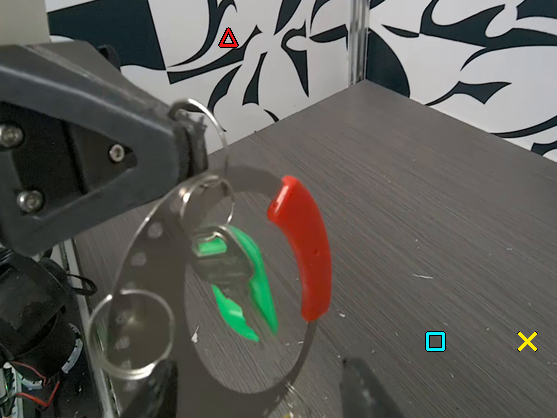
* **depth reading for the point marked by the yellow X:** 41 centimeters.
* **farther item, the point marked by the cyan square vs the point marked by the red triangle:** The point marked by the red triangle.
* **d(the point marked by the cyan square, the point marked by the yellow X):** 9 centimeters.
